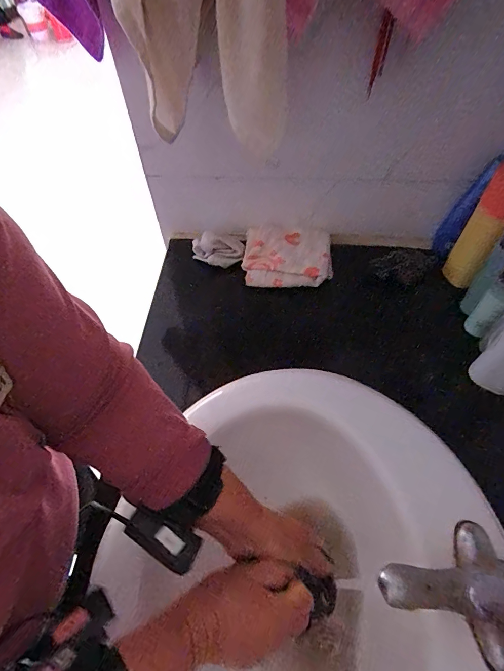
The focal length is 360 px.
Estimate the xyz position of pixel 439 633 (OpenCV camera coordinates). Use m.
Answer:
(0.200, 0.317, 0.387)

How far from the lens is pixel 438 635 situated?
38.7 cm

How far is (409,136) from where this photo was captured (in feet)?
1.403

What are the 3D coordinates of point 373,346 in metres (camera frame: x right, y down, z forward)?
(0.205, 0.019, 0.617)

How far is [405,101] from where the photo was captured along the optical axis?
1.191 feet

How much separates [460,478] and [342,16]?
1.599 ft

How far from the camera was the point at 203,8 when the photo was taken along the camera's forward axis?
0.360 m

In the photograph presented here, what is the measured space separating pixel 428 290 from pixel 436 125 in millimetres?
310

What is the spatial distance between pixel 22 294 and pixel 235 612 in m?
0.312

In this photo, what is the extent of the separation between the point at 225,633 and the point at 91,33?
64.3 cm

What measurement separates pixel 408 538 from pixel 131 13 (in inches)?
23.95

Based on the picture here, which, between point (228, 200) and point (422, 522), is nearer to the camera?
point (422, 522)

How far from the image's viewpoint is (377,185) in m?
0.550

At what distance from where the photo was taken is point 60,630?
0.281 m

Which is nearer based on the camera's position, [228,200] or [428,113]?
[428,113]

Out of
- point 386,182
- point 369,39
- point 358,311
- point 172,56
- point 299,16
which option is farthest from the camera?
point 358,311

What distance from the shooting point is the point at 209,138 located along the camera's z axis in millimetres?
557

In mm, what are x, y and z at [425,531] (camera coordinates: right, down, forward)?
(197, 222, 414)

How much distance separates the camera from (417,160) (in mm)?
472

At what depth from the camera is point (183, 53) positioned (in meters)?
0.402

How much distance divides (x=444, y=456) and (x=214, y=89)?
0.556m

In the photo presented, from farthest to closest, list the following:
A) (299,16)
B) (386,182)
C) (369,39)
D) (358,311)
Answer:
(358,311) → (386,182) → (299,16) → (369,39)
